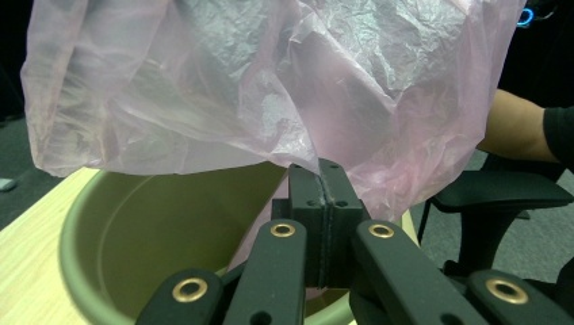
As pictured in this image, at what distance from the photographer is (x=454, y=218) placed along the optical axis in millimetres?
1355

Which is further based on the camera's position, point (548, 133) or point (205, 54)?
point (548, 133)

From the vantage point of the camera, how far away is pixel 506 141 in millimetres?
432

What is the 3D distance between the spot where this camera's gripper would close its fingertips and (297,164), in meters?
0.011

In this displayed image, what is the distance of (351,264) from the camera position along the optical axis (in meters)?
0.082

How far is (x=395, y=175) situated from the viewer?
15.3cm

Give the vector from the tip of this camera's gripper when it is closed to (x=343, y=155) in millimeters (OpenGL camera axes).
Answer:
(18, 11, -30)

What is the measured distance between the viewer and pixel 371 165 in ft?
0.492

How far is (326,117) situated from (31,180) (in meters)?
2.065

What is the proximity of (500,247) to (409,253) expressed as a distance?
1.510 metres

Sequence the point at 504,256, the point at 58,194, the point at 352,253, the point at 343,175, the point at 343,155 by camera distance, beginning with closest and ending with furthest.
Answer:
the point at 352,253, the point at 343,175, the point at 343,155, the point at 58,194, the point at 504,256

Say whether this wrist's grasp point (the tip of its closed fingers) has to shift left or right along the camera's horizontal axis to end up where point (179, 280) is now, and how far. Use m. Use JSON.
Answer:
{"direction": "left", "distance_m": 0.031}

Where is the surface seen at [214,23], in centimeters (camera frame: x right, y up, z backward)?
(-2.8, 5.3, -11.2)

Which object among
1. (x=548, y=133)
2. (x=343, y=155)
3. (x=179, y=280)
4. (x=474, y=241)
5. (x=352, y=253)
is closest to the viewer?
(x=179, y=280)

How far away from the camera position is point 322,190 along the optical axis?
94mm

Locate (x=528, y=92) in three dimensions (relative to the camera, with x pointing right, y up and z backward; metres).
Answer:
(0.921, 0.267, -1.111)

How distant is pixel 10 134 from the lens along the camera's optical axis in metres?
2.015

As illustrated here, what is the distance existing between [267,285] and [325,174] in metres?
0.059

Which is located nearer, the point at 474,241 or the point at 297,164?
the point at 297,164

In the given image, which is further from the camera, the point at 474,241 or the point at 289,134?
the point at 474,241

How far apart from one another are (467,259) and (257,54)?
0.690 m

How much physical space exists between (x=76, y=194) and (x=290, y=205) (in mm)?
547

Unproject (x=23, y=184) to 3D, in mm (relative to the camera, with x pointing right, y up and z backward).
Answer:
(-1436, -120, -1588)

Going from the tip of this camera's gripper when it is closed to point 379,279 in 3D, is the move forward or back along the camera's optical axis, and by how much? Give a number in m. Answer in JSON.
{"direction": "back", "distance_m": 0.054}

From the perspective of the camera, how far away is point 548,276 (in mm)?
1134

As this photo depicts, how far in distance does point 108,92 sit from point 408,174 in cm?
15.0

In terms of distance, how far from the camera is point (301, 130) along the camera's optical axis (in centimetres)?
11.9
